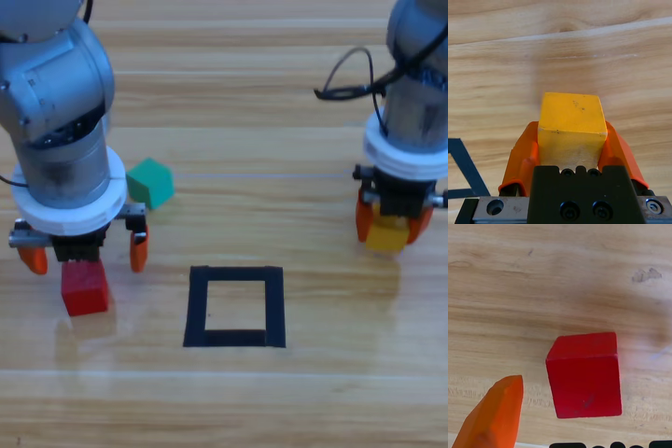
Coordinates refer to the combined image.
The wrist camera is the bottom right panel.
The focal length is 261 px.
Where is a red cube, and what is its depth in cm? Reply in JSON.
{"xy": [585, 374], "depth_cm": 14.4}
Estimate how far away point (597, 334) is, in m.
0.172
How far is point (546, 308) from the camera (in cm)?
17.1
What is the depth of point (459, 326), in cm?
18.2
